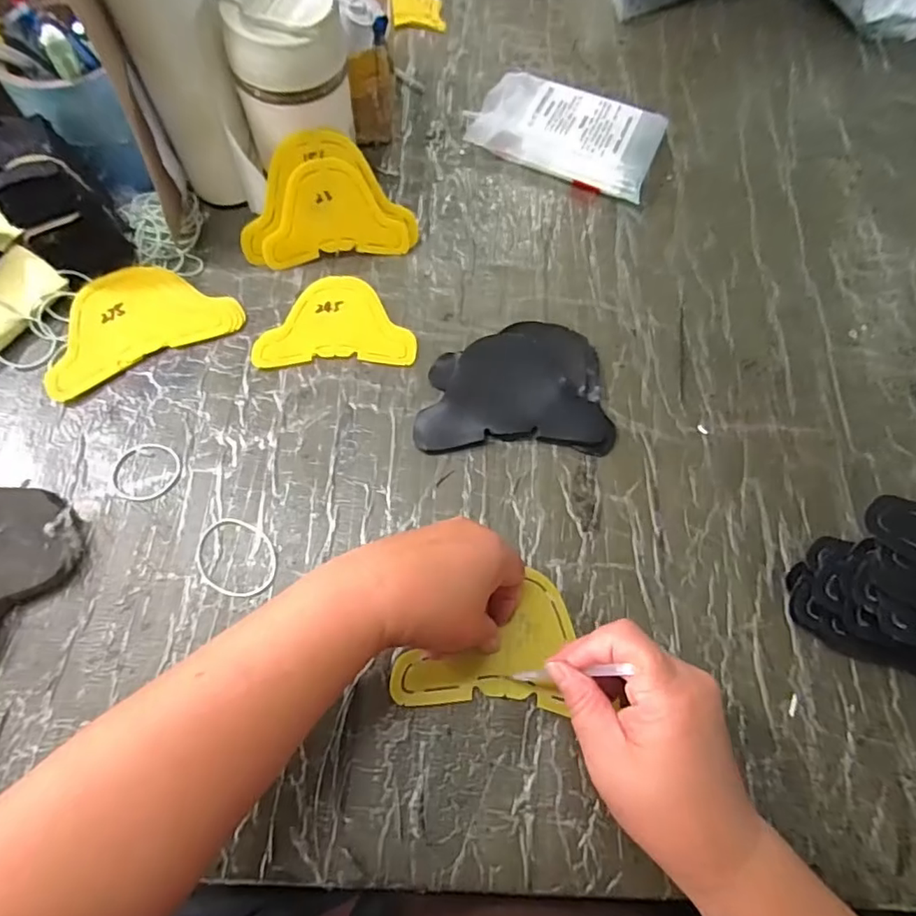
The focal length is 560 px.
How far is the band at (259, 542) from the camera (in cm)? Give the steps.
Edge pixels: (194, 558), (277, 558)
Physical span: about 5.7 cm
Apparent span = 277 - 194 = 83 px
Depth = focal length * physical span / apparent span = 560 * 5.7 / 83 = 38.5 cm
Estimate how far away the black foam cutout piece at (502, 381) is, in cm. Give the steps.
Edge pixels: (412, 429), (616, 431)
Physical span: about 16.3 cm
Apparent span = sqrt((616 - 412)^2 + (431 - 429)^2) = 204 px
Depth = focal length * physical span / apparent span = 560 * 16.3 / 204 = 44.7 cm
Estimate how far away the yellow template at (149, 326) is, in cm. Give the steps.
Edge pixels: (43, 384), (238, 302)
Physical span: about 17.2 cm
Apparent span = sqrt((238 - 43)^2 + (384 - 302)^2) = 212 px
Depth = focal length * physical span / apparent span = 560 * 17.2 / 212 = 45.4 cm
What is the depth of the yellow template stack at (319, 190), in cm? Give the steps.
Edge pixels: (240, 233), (419, 233)
Physical span: about 14.7 cm
Apparent span = 419 - 240 = 179 px
Depth = focal length * physical span / apparent span = 560 * 14.7 / 179 = 46.0 cm
